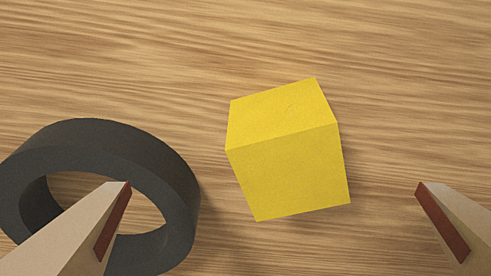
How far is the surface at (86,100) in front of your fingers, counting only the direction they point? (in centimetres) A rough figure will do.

~5 centimetres.

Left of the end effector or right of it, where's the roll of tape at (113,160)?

Left.

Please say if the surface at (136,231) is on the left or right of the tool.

Left.

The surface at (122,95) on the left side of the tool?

Yes.

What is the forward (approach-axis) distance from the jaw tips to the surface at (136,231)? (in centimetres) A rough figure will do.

~5 centimetres.

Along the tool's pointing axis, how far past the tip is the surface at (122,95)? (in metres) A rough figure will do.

~0.05 metres.

